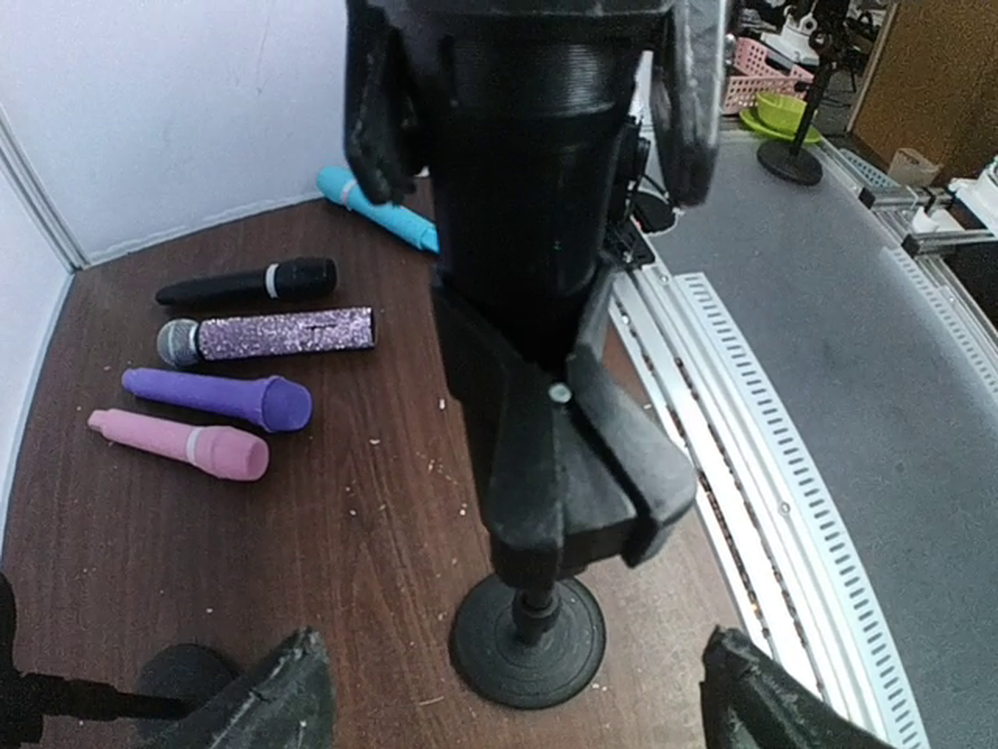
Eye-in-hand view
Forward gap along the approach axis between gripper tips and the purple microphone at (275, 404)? Looks like 314 millimeters.
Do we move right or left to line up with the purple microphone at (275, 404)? My answer: left.
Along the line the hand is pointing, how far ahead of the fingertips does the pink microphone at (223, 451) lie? 272 millimeters along the approach axis.
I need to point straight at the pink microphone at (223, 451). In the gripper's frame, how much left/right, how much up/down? You'd move 246 millimeters to the left and 122 millimeters down.
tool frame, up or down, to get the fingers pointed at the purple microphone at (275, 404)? Move the gripper down.
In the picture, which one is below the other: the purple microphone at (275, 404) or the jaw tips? The jaw tips appear below the purple microphone at (275, 404) in the picture.
